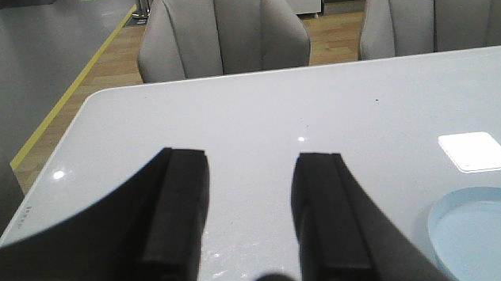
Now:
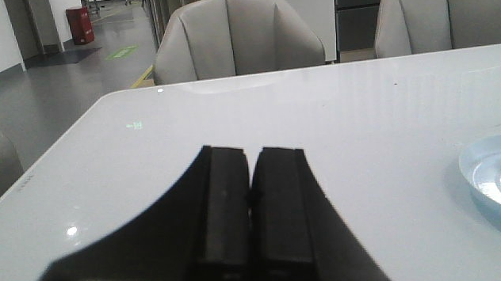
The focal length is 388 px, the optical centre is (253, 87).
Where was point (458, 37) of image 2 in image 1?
[441, 31]
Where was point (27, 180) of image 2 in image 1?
[25, 211]
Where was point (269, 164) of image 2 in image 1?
on the gripper
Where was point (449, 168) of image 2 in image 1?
[419, 219]
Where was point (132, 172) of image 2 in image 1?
hidden
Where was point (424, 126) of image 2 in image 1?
[400, 161]
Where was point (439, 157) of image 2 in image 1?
[411, 204]
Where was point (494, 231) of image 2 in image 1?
out of view
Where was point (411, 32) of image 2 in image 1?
[396, 24]
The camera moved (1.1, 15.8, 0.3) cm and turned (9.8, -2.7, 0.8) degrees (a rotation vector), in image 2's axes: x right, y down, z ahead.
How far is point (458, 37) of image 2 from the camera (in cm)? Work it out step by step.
In image 1: (441, 31)
Lens distortion: small
With the camera's turn undone = (441, 31) rotated by (-9.8, 2.7, -0.8) degrees = (462, 94)
Disparity in y = 94 - 37 = 57 px
Pixels from centre = 94 - 87 = 7 px
Depth = (focal length * move down - pixels from centre * move ahead) / disparity = (388 * 15.8 - 7 * 0.3) / 57 = (6130.4 - 2.1) / 57 = 6128.3 / 57 = 107.5 cm
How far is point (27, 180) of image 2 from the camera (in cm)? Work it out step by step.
In image 1: (25, 211)
Lens distortion: small
With the camera's turn undone = (25, 211) rotated by (-9.8, 2.7, -0.8) degrees = (36, 288)
Disparity in y = 288 - 180 = 108 px
Pixels from centre = 288 - 87 = 201 px
Depth = (focal length * move down - pixels from centre * move ahead) / disparity = (388 * 15.8 - 201 * 0.3) / 108 = (6130.4 - 60.3) / 108 = 6070.1 / 108 = 56.2 cm
